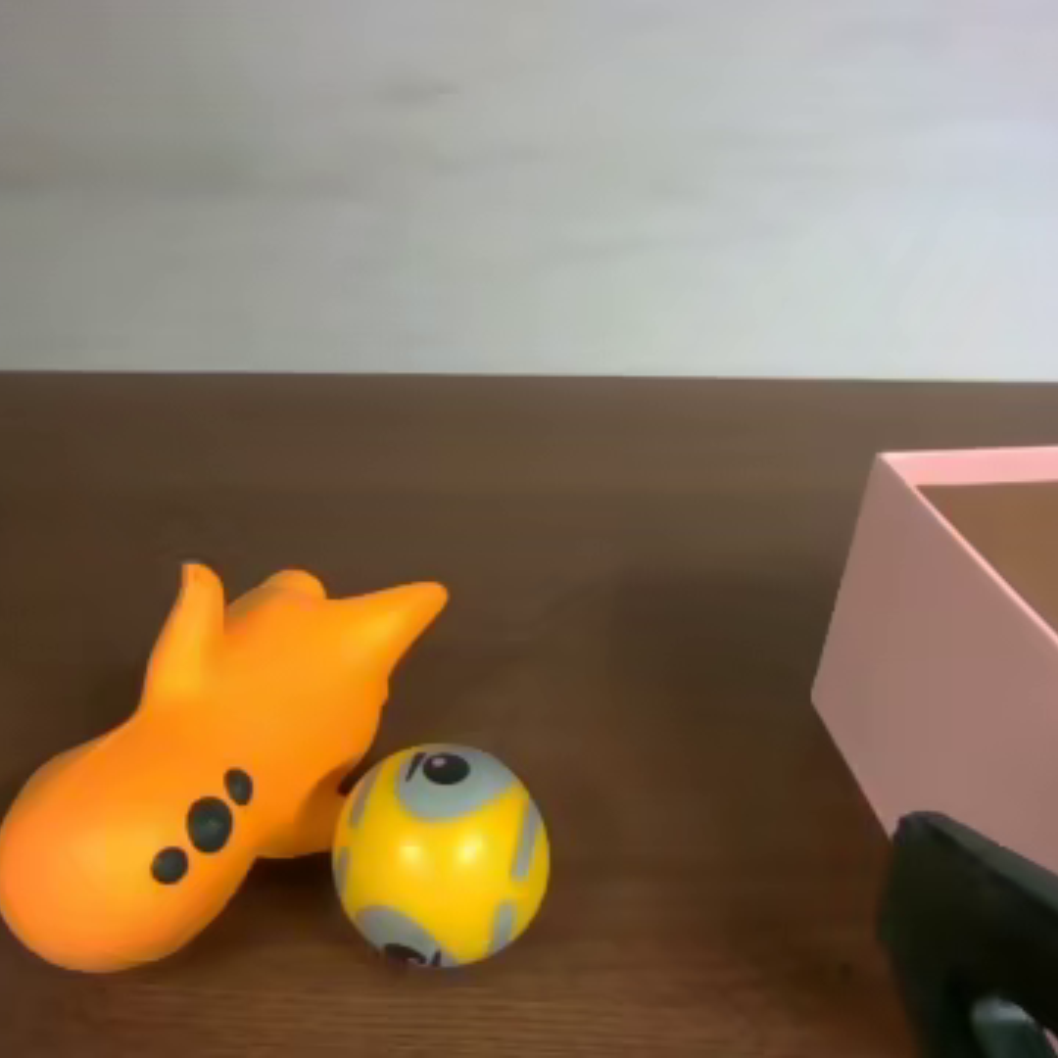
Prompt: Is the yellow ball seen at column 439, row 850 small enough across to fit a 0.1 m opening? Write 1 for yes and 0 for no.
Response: 1

